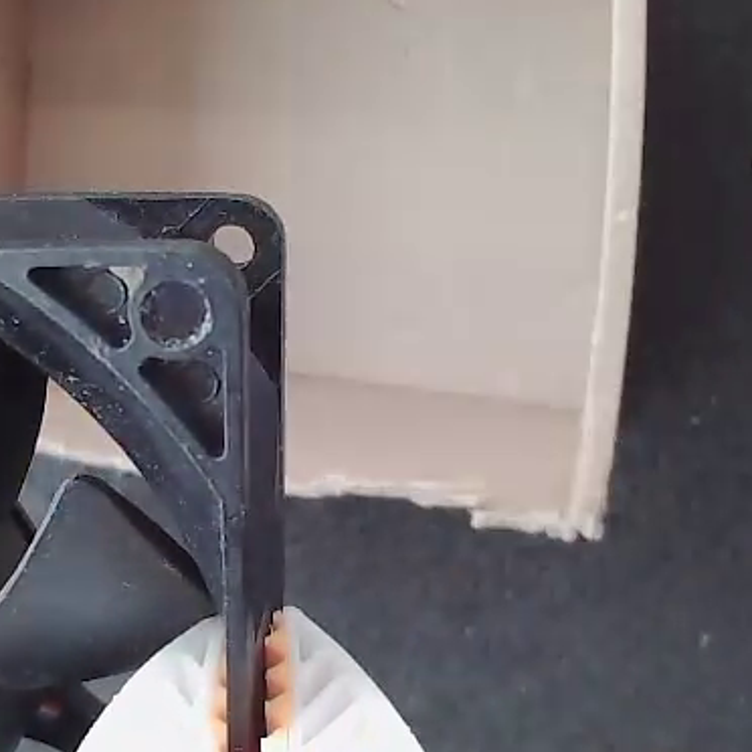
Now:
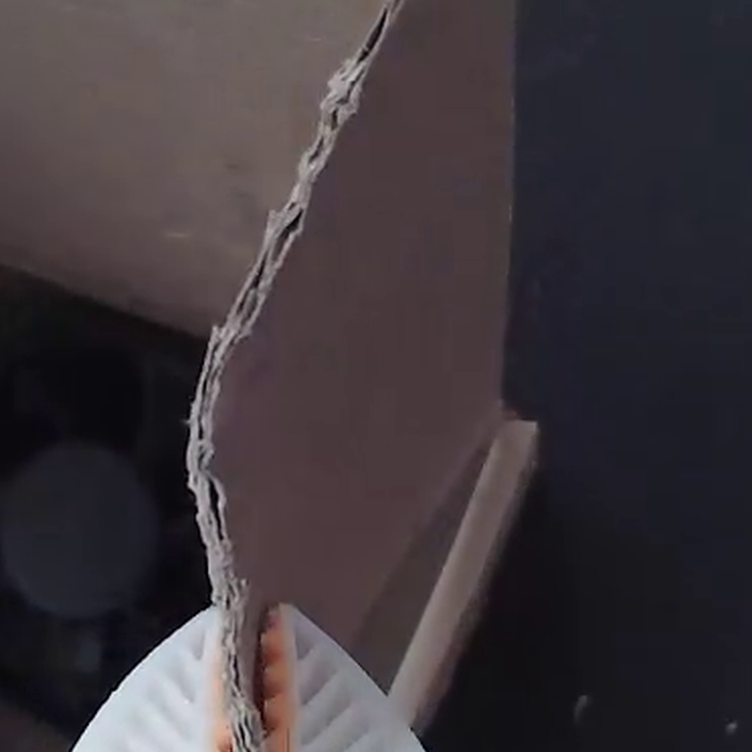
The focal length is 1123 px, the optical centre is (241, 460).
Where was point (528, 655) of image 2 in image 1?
[699, 135]
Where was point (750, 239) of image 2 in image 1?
out of view
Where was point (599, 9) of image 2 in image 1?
out of view
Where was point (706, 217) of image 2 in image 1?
out of view
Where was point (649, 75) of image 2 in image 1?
out of view
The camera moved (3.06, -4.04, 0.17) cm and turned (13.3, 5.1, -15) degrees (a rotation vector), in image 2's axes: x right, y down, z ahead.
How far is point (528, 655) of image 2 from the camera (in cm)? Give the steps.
In image 1: (699, 135)
Lens distortion: too large to triangulate
Depth: about 25.9 cm
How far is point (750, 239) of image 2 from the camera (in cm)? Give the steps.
In image 1: out of view, so can't triangulate
Depth: about 25.1 cm
